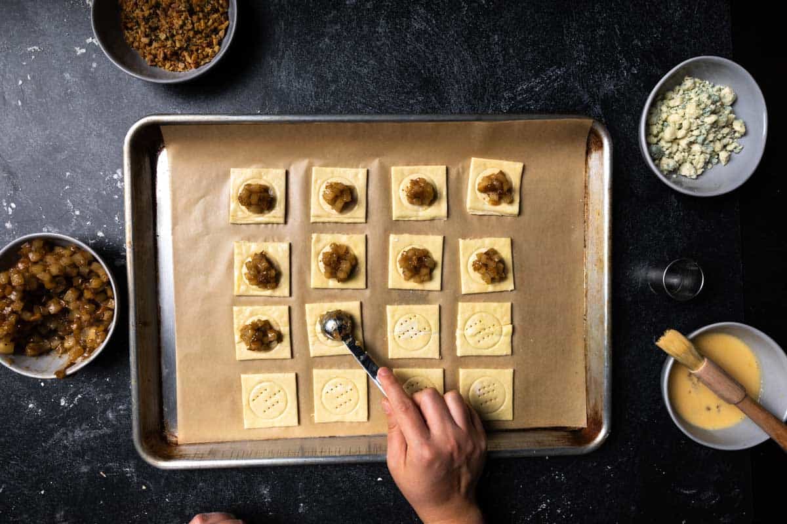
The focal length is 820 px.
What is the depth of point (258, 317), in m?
0.799
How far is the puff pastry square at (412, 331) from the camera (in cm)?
80.4
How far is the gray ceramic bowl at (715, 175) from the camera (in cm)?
79.0
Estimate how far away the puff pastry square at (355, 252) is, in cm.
79.9
